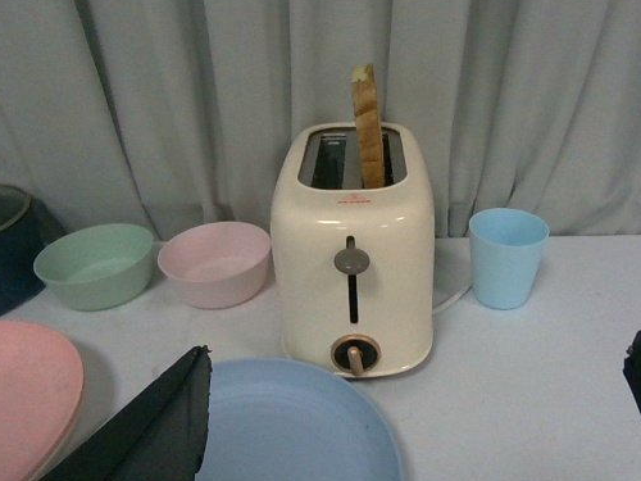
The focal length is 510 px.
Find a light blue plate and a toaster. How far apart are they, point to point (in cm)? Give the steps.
Light blue plate: at (285, 453), depth ~ 37.5 cm
Toaster: at (310, 254), depth ~ 37.2 cm
Difference across the image ~ 14.8 cm
Depth difference = 37.5 - 37.2 = 0.3 cm
Total distance = sqrt(difference across the image**2 + depth difference**2) = sqrt(14.8**2 + 0.3**2) = 14.8 cm
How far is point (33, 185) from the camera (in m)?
0.575
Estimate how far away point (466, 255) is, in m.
0.592
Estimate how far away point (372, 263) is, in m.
0.371
